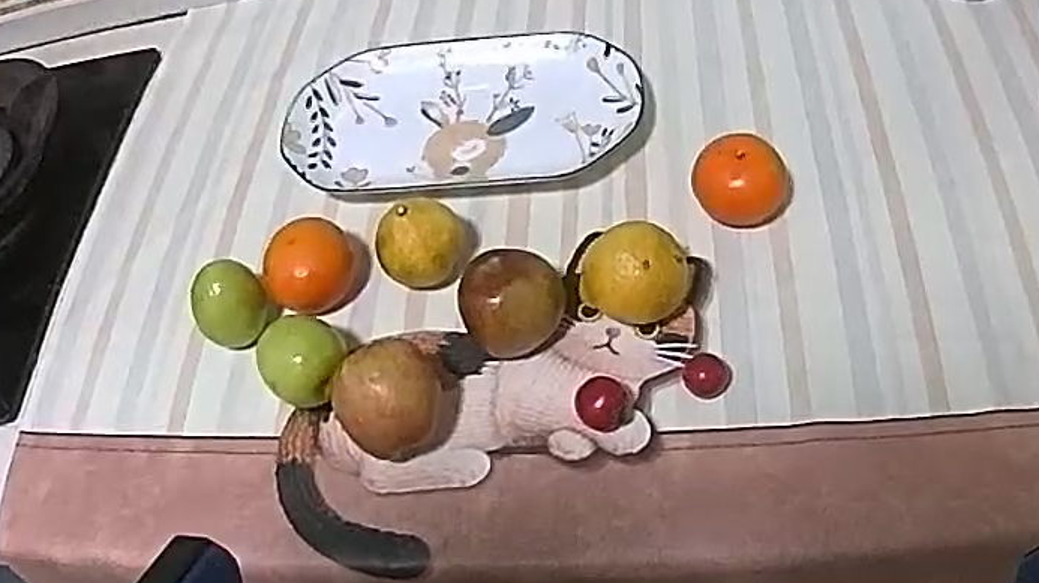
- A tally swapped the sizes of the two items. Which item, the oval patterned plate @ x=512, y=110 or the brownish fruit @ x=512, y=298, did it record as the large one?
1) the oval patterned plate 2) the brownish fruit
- 2)
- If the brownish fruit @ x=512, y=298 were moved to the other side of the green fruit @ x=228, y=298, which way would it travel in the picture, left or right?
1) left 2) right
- 1)
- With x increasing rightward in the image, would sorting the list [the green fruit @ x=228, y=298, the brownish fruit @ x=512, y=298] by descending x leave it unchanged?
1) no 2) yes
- 1)
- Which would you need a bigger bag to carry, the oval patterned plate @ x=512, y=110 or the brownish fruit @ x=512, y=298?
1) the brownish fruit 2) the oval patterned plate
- 2)
